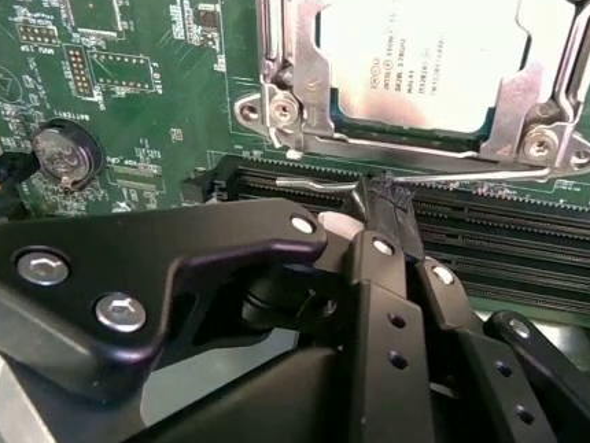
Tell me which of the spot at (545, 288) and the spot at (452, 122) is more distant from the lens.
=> spot at (545, 288)
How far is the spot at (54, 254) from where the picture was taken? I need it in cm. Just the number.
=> 8.0
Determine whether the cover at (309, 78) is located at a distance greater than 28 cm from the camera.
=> no
